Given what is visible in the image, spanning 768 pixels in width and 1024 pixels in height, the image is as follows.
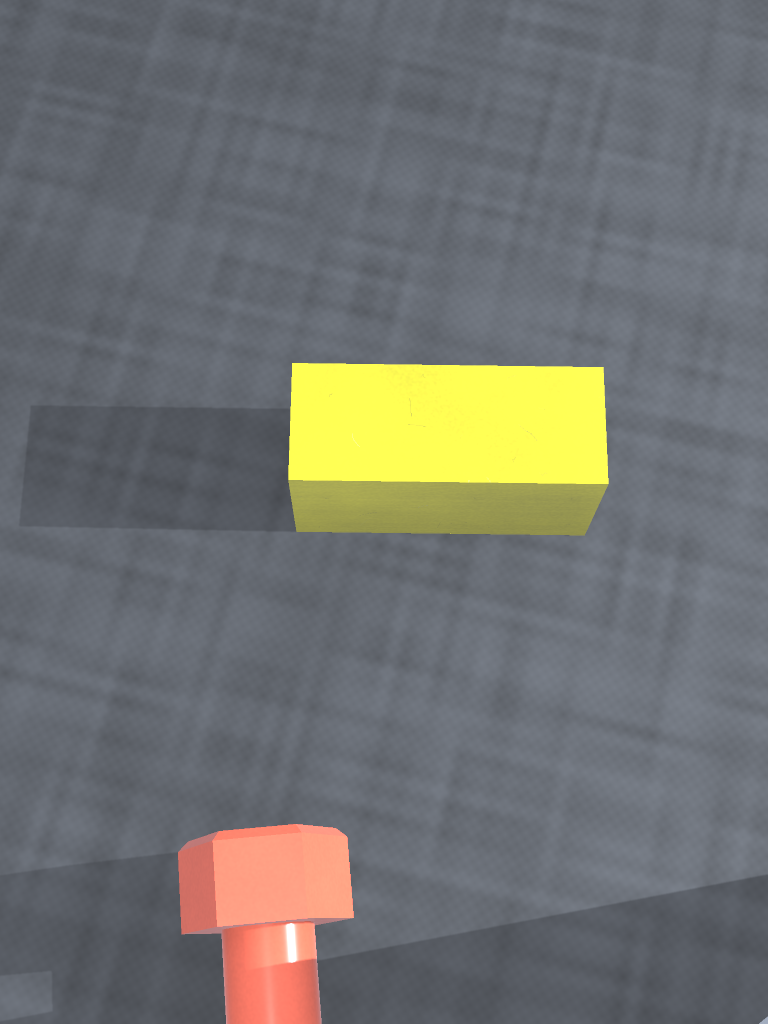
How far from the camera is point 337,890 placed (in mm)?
295

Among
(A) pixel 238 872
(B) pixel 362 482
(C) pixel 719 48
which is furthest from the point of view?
(C) pixel 719 48

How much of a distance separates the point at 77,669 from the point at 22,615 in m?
0.019

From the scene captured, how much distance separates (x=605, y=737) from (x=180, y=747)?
97 millimetres

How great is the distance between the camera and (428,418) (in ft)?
1.024

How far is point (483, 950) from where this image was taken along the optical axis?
1.021 ft

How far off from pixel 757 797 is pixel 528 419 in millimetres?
100

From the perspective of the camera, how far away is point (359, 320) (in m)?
0.360

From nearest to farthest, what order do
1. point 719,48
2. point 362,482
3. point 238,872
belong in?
1. point 238,872
2. point 362,482
3. point 719,48

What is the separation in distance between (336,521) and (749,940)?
0.131m

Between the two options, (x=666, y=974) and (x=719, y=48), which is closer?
(x=666, y=974)

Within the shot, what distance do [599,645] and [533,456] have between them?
2.07 inches

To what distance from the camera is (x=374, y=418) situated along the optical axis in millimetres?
312

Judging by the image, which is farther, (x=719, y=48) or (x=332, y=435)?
(x=719, y=48)

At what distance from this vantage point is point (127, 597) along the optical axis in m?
0.336

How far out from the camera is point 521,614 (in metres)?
0.336

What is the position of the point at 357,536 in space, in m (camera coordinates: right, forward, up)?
(-0.006, 0.341, -0.006)

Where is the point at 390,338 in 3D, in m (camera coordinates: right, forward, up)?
(0.002, 0.358, 0.044)

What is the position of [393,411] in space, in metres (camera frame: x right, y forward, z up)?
(0.002, 0.313, 0.022)

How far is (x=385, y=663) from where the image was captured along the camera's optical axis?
0.331 m

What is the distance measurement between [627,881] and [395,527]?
3.78 inches

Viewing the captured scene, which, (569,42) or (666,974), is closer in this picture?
(666,974)

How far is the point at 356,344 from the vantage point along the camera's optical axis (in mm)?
358
